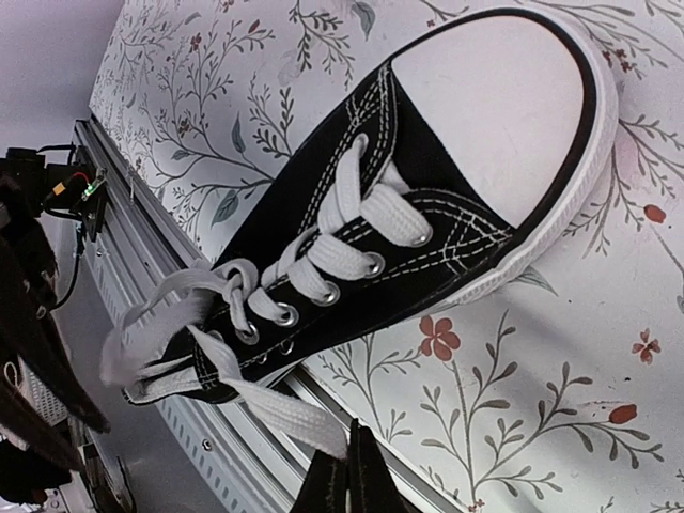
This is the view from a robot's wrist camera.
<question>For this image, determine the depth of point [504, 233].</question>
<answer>0.090 meters</answer>
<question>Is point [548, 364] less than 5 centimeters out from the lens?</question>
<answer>no</answer>
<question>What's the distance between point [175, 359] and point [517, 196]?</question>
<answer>0.171 meters</answer>
